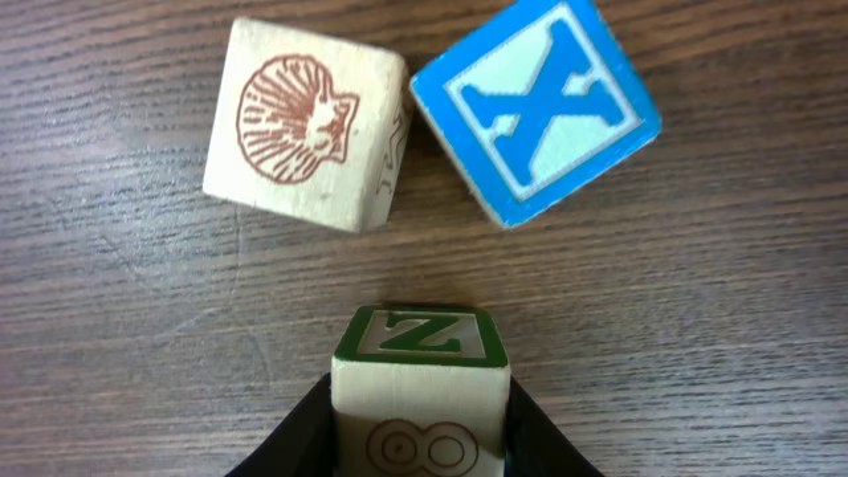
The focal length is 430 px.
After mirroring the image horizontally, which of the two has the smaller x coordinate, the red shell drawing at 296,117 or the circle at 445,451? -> The circle.
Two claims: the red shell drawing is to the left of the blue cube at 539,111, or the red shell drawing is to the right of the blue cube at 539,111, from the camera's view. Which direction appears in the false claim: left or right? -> Right.
